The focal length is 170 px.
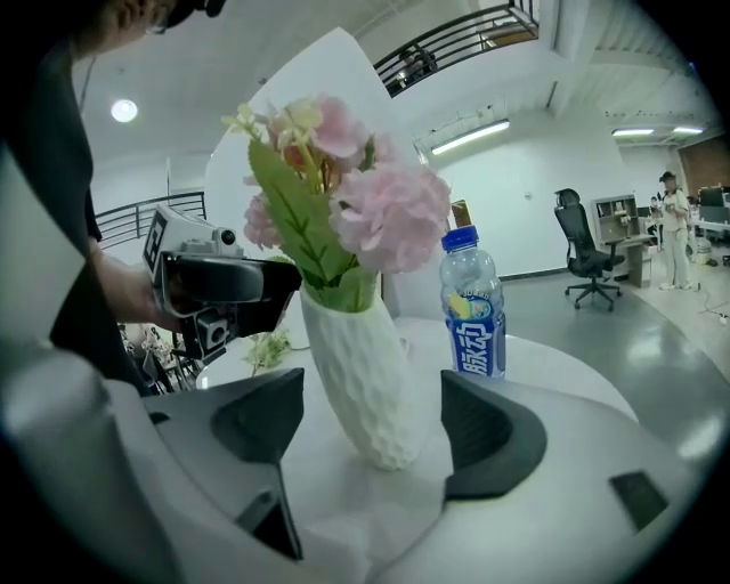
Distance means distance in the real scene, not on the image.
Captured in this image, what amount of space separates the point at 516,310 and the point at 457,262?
2601 millimetres

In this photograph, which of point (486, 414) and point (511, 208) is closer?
point (486, 414)

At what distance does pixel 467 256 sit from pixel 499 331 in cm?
9.2

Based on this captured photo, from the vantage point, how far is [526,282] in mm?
2226

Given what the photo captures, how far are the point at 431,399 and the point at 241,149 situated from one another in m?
1.942

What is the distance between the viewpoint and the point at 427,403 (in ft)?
0.678

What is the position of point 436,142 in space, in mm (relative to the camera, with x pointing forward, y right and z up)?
(2130, 1107, 2311)

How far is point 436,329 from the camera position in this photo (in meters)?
0.407

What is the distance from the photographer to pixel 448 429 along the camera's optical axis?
66 mm

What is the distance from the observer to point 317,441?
7.15 inches

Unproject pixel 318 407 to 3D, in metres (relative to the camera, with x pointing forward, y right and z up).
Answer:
(0.249, -0.080, -0.203)

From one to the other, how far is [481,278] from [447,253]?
46 millimetres

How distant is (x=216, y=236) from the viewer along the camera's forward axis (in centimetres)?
14.3

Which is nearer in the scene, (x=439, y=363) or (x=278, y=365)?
(x=439, y=363)

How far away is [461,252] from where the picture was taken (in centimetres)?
16.4

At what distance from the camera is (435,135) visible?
2.007 metres

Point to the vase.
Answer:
(363,365)

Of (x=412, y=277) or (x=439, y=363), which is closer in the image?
(x=439, y=363)
